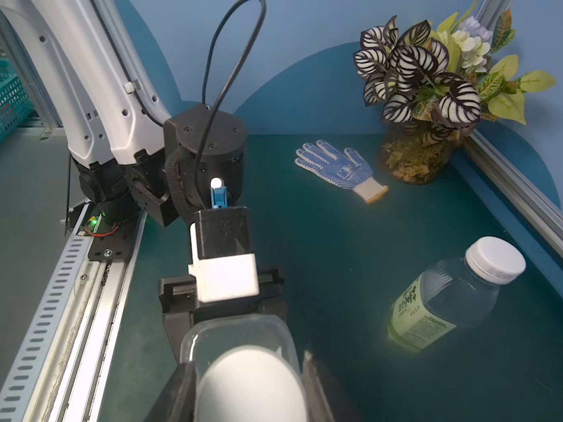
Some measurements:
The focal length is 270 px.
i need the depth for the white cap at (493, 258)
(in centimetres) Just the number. 25.3
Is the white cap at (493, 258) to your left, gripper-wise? No.
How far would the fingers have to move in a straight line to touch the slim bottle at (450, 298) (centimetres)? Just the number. 29.2
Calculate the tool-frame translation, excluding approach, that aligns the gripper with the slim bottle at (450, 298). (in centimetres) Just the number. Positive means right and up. 21.7, -10.6
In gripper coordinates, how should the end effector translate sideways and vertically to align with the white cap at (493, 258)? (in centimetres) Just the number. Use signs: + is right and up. 23.1, -5.1
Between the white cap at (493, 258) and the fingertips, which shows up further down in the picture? The fingertips.
